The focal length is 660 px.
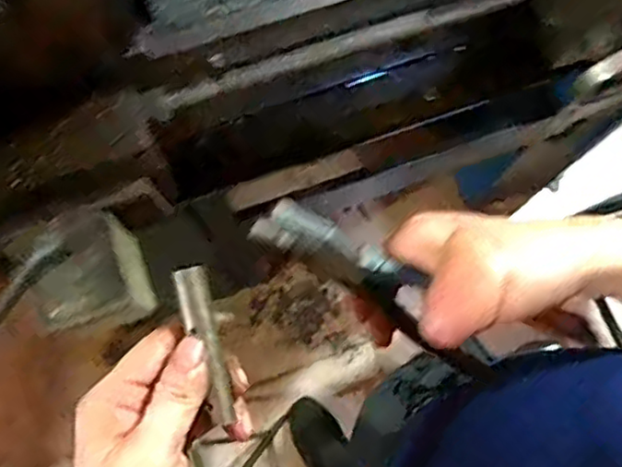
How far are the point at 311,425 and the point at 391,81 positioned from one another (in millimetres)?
828

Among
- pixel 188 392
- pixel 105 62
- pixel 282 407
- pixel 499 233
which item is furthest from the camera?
pixel 282 407

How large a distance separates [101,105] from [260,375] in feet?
3.071

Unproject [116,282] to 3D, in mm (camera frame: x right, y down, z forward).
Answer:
(-158, 40, 537)

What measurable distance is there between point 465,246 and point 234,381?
0.429 feet

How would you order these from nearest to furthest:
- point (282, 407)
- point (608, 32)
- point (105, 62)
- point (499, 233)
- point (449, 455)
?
point (499, 233) < point (449, 455) < point (105, 62) < point (608, 32) < point (282, 407)

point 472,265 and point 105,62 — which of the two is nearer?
point 472,265

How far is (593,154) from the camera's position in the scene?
1416 mm

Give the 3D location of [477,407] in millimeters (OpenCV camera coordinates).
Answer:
(102, 106, 404)

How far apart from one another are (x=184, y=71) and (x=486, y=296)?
1.071 ft

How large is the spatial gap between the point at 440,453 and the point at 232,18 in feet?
1.165

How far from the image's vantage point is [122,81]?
1.689 feet

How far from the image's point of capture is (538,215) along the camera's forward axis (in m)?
1.517

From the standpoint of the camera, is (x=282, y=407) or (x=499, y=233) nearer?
(x=499, y=233)

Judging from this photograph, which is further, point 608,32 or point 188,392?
point 608,32

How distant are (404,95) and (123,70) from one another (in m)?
0.331

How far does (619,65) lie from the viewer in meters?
0.570

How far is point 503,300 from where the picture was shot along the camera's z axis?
31.2 cm

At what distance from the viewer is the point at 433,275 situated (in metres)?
0.333

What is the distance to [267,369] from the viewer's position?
135.8 centimetres

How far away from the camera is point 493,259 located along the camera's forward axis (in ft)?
1.044

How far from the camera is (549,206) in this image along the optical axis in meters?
1.521

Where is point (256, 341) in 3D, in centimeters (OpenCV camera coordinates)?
(-11.2, 22.4, 136.7)
